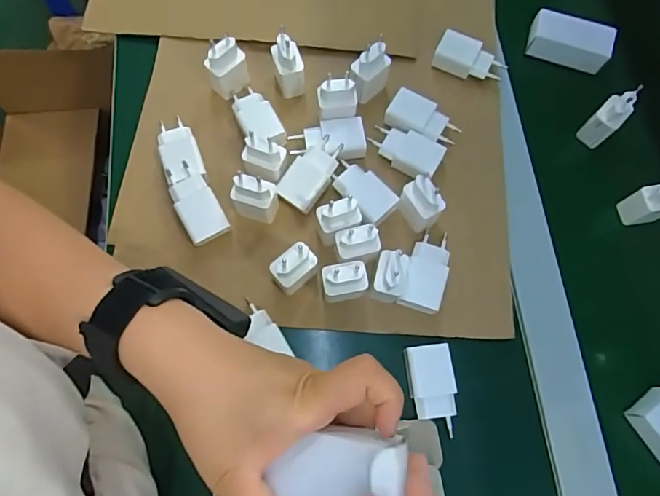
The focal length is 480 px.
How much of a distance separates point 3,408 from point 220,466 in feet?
0.305

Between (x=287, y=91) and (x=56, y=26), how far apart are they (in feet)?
3.164

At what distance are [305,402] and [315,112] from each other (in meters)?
0.384

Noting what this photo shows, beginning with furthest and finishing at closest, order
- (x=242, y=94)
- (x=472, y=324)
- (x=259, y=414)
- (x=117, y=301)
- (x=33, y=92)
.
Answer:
(x=33, y=92) > (x=242, y=94) > (x=472, y=324) > (x=117, y=301) > (x=259, y=414)

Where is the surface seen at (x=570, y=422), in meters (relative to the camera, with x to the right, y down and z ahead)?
(0.217, 0.156, 0.439)

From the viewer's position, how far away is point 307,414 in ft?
0.754

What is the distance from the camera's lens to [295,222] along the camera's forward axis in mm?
490

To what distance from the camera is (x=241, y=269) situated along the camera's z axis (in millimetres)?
491

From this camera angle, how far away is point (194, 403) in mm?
234

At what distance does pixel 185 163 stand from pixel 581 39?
0.470m

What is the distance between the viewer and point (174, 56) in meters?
0.538

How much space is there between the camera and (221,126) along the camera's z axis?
1.725 feet

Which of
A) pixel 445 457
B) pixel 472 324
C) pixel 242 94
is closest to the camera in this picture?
pixel 445 457

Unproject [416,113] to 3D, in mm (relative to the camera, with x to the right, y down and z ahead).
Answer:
(91, -142, 501)

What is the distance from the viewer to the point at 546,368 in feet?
1.487

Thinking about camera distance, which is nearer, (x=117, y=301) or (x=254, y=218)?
(x=117, y=301)

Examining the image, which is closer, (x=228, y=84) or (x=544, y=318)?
(x=544, y=318)

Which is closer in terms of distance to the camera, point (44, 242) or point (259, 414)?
point (259, 414)

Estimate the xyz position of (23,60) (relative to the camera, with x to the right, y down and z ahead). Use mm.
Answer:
(-539, -331, 838)

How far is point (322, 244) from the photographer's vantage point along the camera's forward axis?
48.7 centimetres

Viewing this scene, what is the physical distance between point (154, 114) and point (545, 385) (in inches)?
19.21

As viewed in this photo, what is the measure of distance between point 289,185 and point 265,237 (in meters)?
0.059

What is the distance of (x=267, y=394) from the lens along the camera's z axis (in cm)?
23.3
